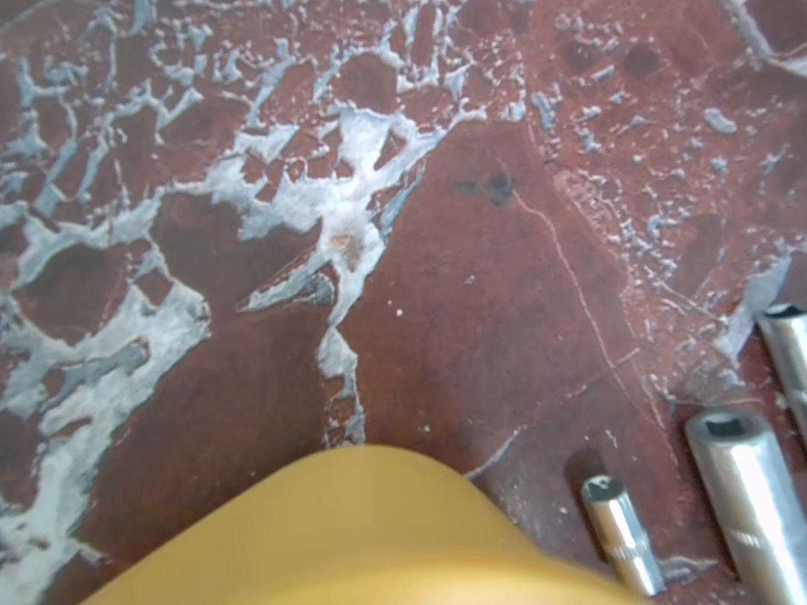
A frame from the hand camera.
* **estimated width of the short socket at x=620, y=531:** 11 mm.
